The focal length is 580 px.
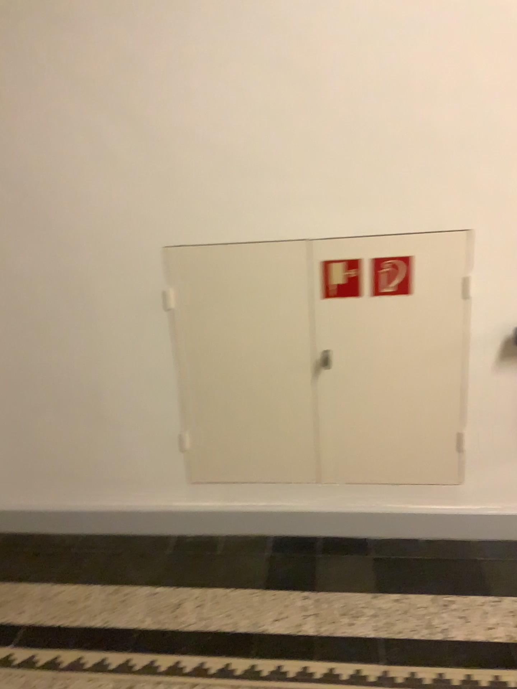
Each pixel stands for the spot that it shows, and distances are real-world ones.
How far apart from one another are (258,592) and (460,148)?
170cm

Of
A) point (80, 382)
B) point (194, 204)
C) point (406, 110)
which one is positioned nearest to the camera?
point (406, 110)

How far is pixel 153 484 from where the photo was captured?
2.39m

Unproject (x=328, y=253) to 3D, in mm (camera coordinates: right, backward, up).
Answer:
(255, -2066, 301)

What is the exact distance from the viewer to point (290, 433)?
227 centimetres

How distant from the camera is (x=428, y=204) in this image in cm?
199

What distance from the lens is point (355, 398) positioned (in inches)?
86.9

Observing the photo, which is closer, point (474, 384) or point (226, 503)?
point (474, 384)

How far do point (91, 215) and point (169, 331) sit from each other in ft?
1.67

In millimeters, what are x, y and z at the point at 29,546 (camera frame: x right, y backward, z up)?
(-957, -2418, -880)

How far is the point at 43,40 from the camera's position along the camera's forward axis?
1934 millimetres

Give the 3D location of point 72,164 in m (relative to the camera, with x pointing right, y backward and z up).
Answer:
(-0.66, -2.04, 0.61)

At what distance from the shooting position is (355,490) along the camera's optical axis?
2320 mm

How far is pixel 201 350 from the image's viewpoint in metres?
2.20

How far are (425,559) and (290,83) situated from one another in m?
1.80

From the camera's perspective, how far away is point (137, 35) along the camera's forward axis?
1908mm

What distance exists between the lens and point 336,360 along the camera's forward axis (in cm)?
217

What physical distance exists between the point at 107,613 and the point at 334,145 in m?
1.81

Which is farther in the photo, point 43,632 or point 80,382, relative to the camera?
point 80,382

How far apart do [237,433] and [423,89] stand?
141 cm

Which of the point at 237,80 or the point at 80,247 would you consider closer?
the point at 237,80

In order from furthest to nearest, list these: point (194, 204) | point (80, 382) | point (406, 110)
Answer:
point (80, 382) > point (194, 204) > point (406, 110)

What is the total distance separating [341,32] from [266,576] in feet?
6.30
